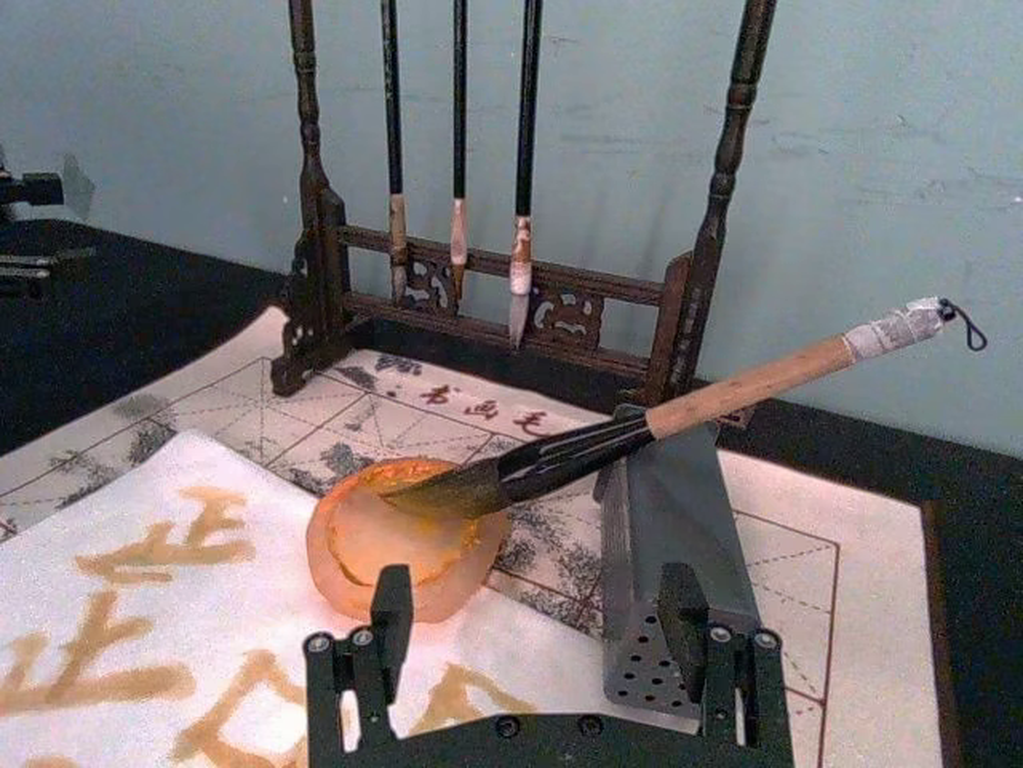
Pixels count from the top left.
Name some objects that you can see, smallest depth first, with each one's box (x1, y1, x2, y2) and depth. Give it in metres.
1. large calligraphy brush: [382, 299, 957, 520], 0.279 m
2. beige calligraphy mat: [0, 310, 940, 768], 0.286 m
3. orange round bowl: [307, 458, 510, 622], 0.297 m
4. large calligraphy brush: [508, 0, 542, 349], 0.350 m
5. large calligraphy brush: [451, 0, 468, 301], 0.362 m
6. large calligraphy brush: [380, 0, 408, 304], 0.371 m
7. dark wooden brush stand: [272, 0, 775, 411], 0.379 m

